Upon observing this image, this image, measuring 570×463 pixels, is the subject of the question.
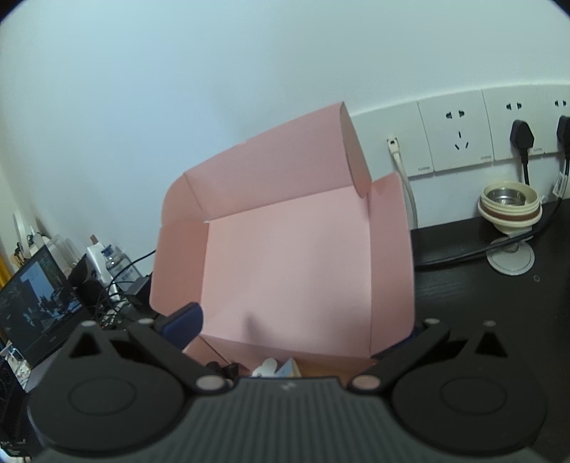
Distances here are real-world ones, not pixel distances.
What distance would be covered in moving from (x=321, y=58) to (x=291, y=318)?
0.907 feet

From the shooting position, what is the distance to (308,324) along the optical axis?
175mm

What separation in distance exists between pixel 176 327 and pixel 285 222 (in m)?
0.11

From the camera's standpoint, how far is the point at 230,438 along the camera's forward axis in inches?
1.56

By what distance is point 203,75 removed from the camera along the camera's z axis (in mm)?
299

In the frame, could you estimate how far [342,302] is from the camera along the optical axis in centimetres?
16.6

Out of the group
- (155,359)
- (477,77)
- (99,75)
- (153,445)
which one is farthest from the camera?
(99,75)

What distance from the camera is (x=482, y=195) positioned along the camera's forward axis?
0.24 metres

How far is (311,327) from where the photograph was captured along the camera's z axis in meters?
0.17

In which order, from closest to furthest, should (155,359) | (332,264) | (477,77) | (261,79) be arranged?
(155,359) → (332,264) → (477,77) → (261,79)

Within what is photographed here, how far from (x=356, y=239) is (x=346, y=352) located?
0.07 meters

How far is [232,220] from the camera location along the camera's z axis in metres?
0.23

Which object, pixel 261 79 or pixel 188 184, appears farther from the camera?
pixel 261 79

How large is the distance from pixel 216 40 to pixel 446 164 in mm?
333

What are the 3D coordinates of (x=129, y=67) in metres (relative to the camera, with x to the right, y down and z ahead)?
(-0.267, -0.295, 0.312)

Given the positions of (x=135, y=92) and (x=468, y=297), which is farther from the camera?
(x=135, y=92)

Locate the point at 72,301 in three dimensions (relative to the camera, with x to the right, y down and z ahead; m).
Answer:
(-0.557, 0.151, 0.502)

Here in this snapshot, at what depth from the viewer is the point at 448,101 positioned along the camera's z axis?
0.22 metres

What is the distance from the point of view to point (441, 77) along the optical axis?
8.38 inches

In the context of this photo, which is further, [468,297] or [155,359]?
[468,297]

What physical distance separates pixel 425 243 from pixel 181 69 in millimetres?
405

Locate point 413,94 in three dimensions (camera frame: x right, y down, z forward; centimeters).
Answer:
(14.1, -16.6, 23.8)

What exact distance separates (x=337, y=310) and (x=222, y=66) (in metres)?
0.32
